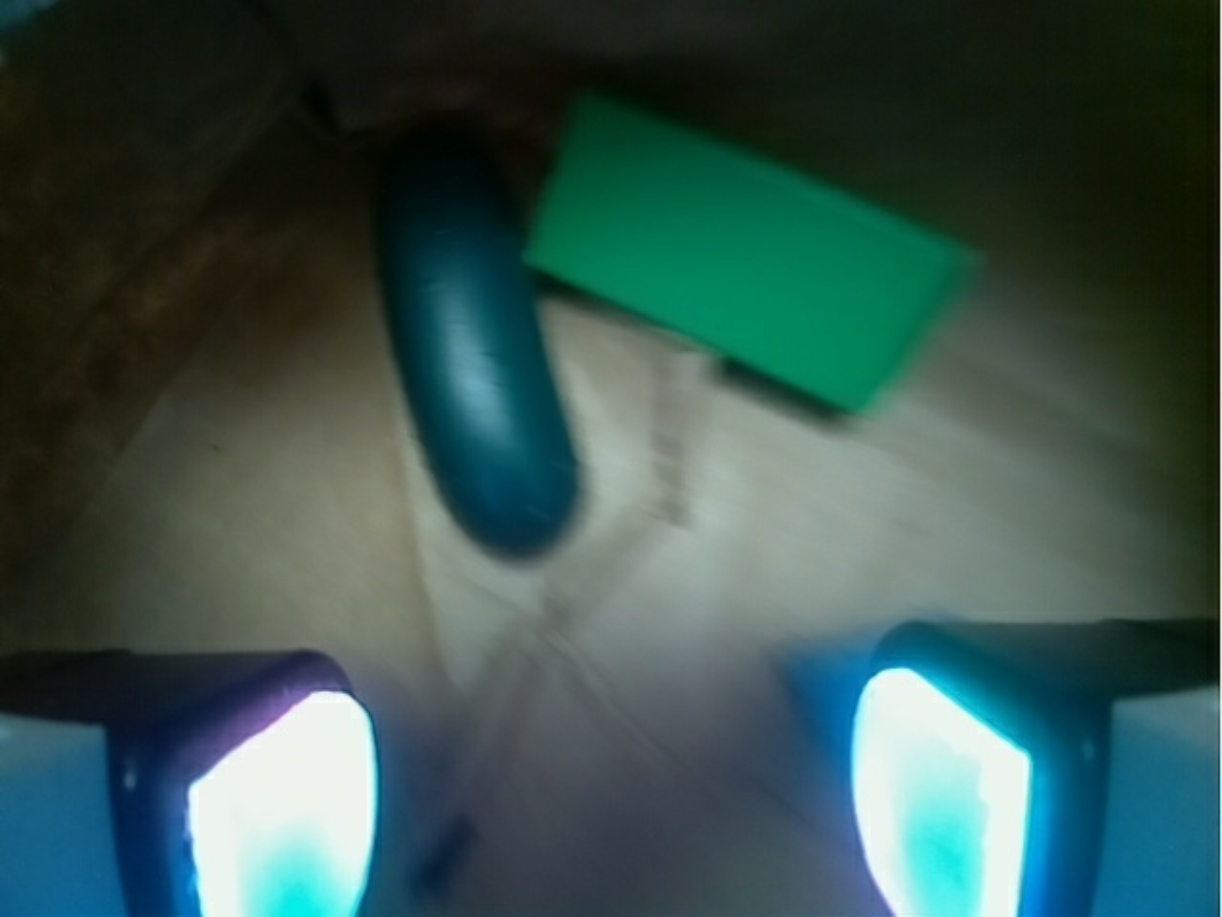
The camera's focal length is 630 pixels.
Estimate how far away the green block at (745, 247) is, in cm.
9.1
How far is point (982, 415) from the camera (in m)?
0.103
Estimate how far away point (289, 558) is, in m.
0.110
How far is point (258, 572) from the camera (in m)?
0.110
